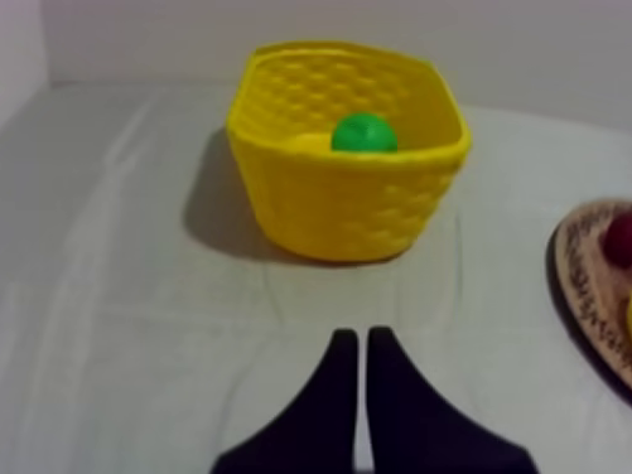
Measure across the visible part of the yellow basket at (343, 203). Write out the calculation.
Physical size: about 17.1 cm
Opposite edges: (227, 129), (453, 175)
Size in pixels = sqrt((453 - 227)^2 + (175 - 129)^2) = 231 px
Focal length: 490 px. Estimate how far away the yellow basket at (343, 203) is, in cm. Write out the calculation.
Depth = focal length * physical size / size in pixels = 490 * 17.1 / 231 = 36.3 cm
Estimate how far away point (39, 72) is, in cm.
58.2
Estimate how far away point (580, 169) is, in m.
0.604
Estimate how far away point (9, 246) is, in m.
0.367
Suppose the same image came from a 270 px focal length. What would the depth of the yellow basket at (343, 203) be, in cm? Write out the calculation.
Depth = focal length * physical size / size in pixels = 270 * 17.1 / 231 = 20.0 cm
